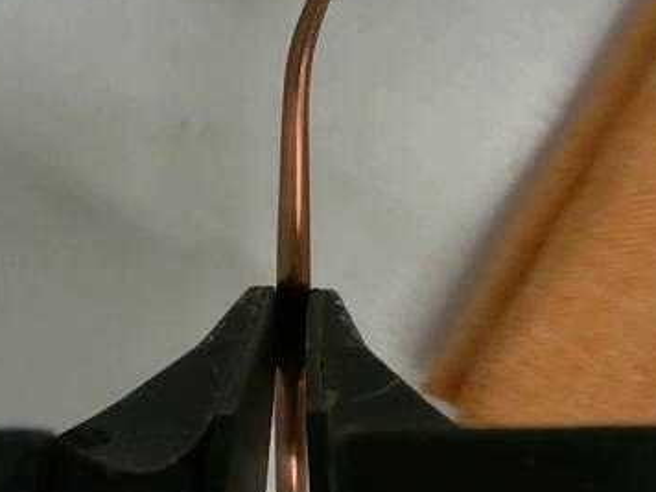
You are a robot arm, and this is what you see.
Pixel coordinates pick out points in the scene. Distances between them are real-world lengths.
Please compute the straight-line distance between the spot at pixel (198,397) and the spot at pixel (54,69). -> ~14.8 cm
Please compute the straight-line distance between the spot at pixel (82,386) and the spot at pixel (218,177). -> ~7.4 cm
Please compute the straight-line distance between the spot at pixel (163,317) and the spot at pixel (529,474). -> ~18.8 cm
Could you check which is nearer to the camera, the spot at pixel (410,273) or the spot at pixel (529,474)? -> The spot at pixel (529,474) is closer.
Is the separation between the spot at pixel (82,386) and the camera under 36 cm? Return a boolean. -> true
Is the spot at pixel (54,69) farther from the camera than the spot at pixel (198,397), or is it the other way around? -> The spot at pixel (54,69).
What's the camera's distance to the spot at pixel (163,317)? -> I'd say 21.1 cm.
